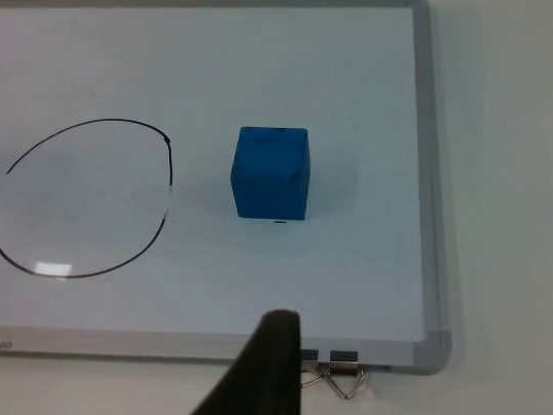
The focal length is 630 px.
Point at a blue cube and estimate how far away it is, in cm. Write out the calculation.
Location: (269, 178)
Endpoints: (268, 218), (271, 128)
Size in the image = √((271 − 268)² + (218 − 128)²) = 90 px
Physical size ≈ 6.8 cm
Distance from the camera = focal length × physical size ÷ size in the image = 630 × 6.8 ÷ 90 = 47.6 cm
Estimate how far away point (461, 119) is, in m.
0.545
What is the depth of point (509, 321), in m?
0.422
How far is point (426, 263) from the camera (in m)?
0.448
